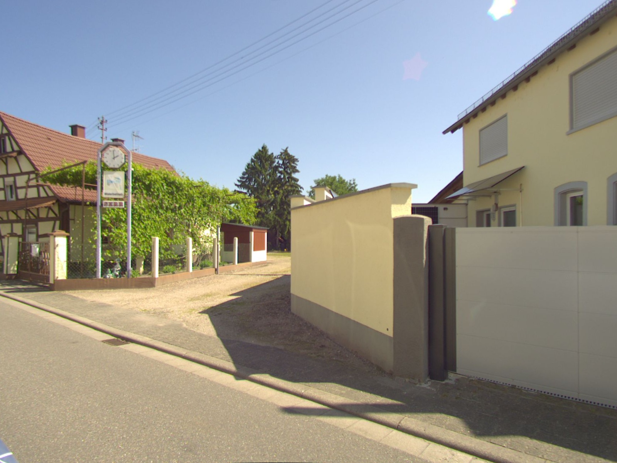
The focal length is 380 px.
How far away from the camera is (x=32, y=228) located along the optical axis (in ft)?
53.9

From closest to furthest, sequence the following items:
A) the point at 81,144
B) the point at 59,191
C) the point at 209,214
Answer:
the point at 59,191
the point at 209,214
the point at 81,144

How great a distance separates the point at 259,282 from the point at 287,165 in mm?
51699

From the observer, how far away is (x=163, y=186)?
15205mm

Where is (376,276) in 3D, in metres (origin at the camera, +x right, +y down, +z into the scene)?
(0.82, 0.53, 4.72)

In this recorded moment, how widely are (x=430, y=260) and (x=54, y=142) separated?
817 inches

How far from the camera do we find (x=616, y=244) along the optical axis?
3.41 m

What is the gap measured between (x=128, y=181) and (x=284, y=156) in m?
50.9

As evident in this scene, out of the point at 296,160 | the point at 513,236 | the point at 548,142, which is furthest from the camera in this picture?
the point at 296,160

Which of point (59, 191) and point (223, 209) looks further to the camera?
point (223, 209)

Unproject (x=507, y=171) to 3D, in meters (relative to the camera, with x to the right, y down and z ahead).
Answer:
(6.21, -1.85, 12.62)

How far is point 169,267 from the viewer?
561 inches

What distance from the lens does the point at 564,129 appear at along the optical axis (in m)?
9.93

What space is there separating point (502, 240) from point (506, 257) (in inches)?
6.5

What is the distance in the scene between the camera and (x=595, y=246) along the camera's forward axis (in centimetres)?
352

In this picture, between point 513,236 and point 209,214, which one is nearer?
point 513,236

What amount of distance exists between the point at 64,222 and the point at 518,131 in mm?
17338

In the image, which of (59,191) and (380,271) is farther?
(59,191)

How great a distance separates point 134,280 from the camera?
11.1m

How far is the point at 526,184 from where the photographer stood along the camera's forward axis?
11.5m

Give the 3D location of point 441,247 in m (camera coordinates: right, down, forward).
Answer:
(1.39, 0.16, 4.19)

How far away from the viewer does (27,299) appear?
9.23 m

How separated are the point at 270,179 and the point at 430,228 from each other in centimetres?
5974
